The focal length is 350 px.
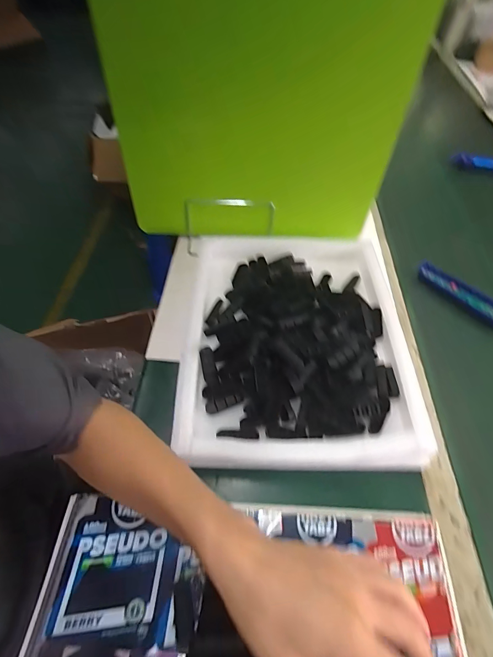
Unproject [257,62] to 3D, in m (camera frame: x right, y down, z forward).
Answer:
(0.008, -0.196, 0.255)

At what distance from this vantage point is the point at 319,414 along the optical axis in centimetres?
40.2

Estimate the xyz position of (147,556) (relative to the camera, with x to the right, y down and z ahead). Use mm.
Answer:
(-96, 221, 336)

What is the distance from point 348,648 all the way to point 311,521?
139mm

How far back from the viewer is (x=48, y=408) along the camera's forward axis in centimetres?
29.4

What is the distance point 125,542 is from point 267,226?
501mm

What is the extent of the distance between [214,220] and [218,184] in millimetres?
79

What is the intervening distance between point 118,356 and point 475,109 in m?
1.34

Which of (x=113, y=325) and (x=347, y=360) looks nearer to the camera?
(x=347, y=360)

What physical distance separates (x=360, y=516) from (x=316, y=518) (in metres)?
0.05

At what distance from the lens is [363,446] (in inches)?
14.88

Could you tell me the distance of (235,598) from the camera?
24.3 cm

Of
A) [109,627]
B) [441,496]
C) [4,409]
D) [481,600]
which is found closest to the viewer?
[4,409]

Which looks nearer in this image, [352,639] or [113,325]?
[352,639]

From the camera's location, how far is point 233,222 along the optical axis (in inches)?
23.72

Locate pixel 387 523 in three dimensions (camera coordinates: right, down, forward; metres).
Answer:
(0.146, 0.202, 0.359)

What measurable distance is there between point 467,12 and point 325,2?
1629 millimetres

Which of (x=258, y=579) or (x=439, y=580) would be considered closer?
(x=258, y=579)

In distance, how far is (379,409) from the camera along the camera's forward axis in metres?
0.41

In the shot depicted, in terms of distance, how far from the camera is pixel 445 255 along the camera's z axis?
78.6cm

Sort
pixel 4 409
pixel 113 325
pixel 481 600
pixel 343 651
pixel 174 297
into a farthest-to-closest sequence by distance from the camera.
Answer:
pixel 113 325 > pixel 174 297 > pixel 481 600 > pixel 4 409 > pixel 343 651

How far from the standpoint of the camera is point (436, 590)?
0.32 m

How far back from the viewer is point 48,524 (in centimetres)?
43.9
